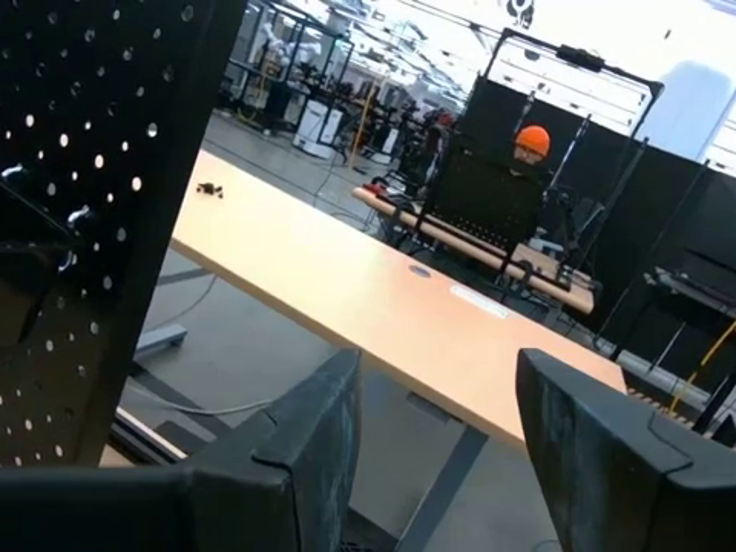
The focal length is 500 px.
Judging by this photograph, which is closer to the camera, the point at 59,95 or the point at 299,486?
the point at 299,486

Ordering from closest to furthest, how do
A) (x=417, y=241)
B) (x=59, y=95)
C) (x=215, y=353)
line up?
1. (x=59, y=95)
2. (x=215, y=353)
3. (x=417, y=241)

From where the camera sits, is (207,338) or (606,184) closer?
(207,338)

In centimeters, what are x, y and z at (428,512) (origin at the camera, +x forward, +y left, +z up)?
(130.8, -16.2, -63.2)

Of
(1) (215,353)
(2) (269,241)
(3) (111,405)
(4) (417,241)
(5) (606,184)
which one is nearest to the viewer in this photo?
(3) (111,405)

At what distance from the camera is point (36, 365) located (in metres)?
0.26

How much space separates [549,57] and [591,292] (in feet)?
4.67

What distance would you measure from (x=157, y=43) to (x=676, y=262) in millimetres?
2561

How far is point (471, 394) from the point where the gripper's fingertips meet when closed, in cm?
88.2

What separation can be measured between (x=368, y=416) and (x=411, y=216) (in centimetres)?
90.1

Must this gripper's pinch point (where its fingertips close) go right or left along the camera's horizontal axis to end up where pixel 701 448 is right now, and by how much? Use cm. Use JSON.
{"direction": "right", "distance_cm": 2.7}

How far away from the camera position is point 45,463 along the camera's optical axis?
0.27m

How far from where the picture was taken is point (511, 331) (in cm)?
135.9

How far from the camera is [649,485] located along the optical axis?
58 millimetres

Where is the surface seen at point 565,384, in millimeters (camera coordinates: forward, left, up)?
(83, -34, -19)

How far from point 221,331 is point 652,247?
10.507 ft

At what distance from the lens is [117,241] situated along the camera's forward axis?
0.23 meters

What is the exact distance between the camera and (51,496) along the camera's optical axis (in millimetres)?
36

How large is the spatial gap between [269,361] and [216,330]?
0.28 metres

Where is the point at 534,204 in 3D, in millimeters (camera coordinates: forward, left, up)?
(2081, -710, 304)

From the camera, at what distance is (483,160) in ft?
6.98

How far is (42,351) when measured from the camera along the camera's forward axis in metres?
0.26

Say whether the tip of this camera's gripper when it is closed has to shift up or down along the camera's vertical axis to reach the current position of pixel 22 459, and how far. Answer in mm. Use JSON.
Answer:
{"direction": "down", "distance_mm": 80}

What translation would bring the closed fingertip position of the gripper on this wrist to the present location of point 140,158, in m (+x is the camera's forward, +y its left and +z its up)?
(0.114, 0.116, 0.071)

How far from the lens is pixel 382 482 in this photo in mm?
1743

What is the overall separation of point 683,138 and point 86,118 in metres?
4.13

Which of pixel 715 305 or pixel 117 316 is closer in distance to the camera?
pixel 117 316
